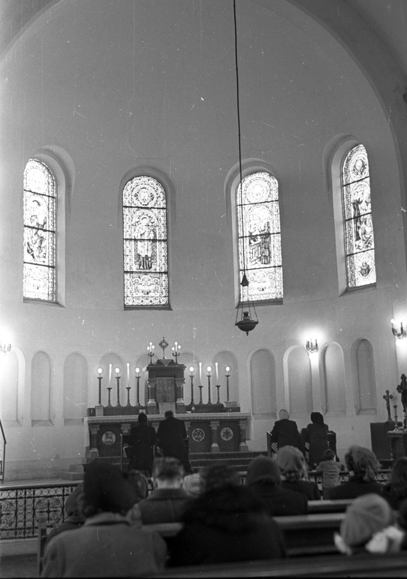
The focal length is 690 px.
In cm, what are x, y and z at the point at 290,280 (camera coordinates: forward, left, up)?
(1714, -217, 23)

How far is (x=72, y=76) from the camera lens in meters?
16.1

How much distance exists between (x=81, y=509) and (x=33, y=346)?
12252 millimetres

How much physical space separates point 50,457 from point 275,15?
11.2 m

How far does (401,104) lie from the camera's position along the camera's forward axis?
47.5 feet

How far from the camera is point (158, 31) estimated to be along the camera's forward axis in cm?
1598

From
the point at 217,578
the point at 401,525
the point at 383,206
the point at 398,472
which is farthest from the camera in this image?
the point at 383,206

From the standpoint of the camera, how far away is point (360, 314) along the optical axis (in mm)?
15727

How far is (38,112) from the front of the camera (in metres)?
16.0

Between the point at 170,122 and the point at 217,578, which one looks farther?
the point at 170,122

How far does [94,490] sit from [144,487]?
1.87m

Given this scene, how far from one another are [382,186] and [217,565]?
1445 centimetres

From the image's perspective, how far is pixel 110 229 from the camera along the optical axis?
1744cm

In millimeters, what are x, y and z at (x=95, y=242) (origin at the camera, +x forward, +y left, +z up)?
(17234, 2719, 1187)

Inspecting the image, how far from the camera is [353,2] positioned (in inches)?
577

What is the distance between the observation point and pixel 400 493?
3.55 metres

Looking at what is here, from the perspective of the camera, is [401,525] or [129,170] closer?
[401,525]

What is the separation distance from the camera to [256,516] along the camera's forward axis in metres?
2.93

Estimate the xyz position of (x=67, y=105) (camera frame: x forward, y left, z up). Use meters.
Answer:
(16.36, 3.23, 4.40)

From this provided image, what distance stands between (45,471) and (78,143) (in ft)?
25.6

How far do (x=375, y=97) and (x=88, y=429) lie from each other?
9.29m

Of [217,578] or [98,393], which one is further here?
[98,393]

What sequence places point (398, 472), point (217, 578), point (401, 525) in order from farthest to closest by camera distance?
point (398, 472), point (401, 525), point (217, 578)
